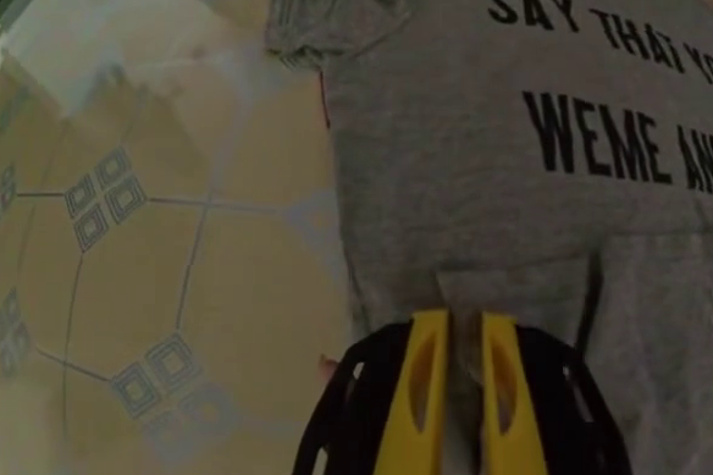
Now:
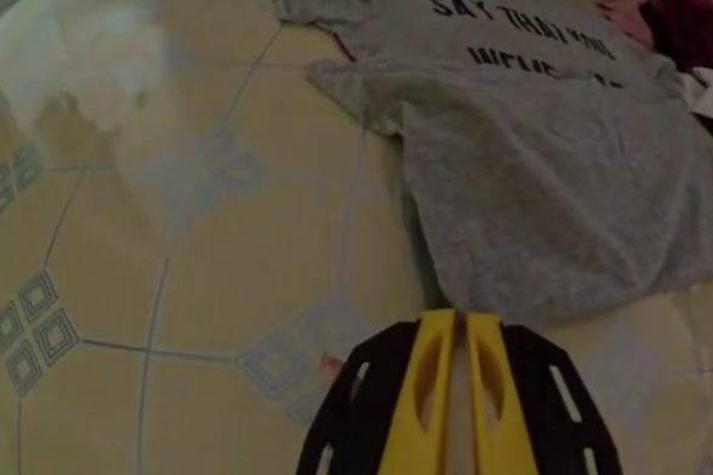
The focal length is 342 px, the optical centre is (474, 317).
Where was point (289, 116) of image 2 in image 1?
[323, 322]
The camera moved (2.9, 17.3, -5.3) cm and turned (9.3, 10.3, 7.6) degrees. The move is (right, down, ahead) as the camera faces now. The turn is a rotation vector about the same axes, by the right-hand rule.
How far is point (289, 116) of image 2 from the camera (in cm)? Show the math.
In image 1: (323, 322)
Lens distortion: too large to triangulate
Estimated depth ≈ 18.9 cm
